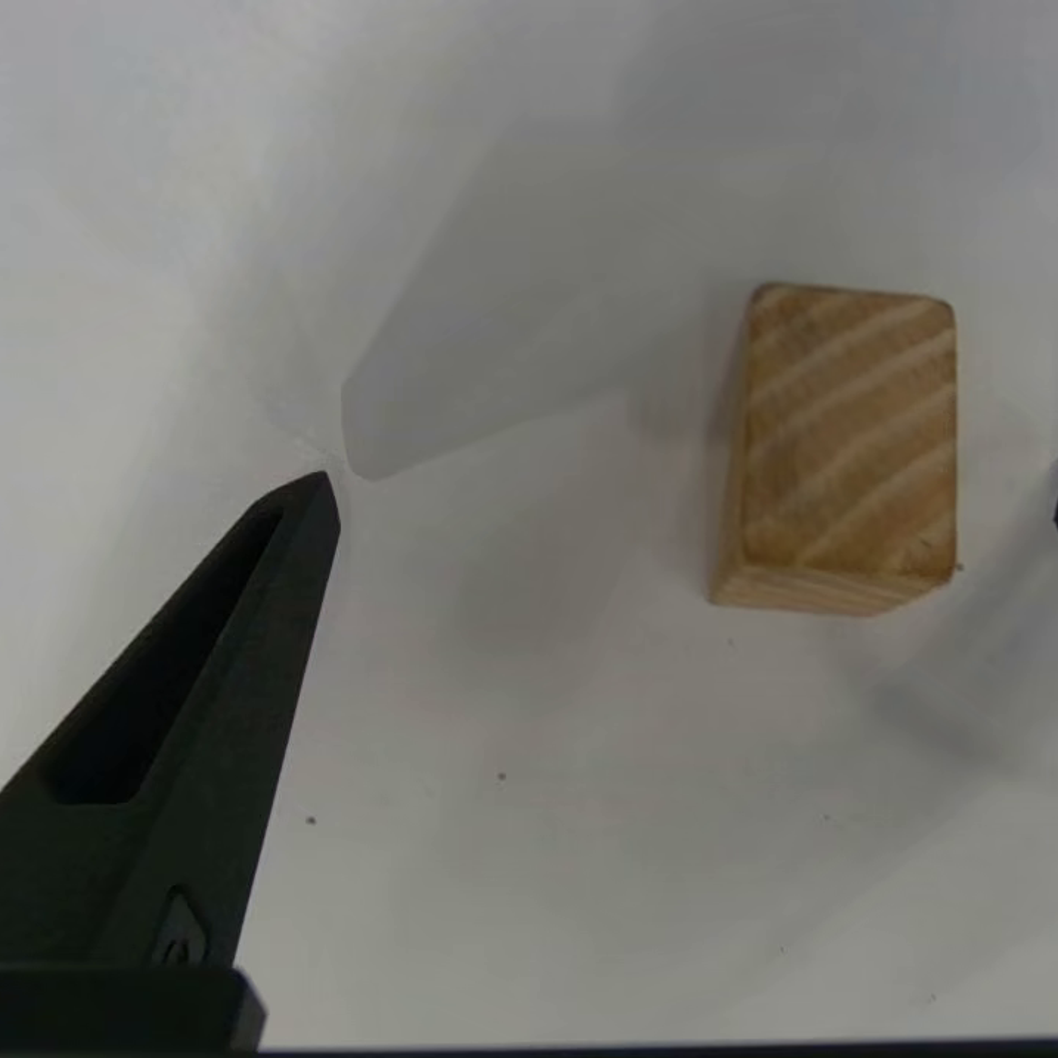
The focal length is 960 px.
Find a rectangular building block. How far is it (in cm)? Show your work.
Position in the image: (843, 444)
Opposite edges: (732, 442), (957, 461)
Apparent span = √((957 - 732)² + (461 - 442)²) = 226 px
True span ≈ 2.6 cm
Depth = focal length · true span / apparent span = 960 · 2.6 / 226 = 11.0 cm
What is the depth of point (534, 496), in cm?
13.4
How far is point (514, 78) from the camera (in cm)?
10.5
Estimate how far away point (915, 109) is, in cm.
10.5
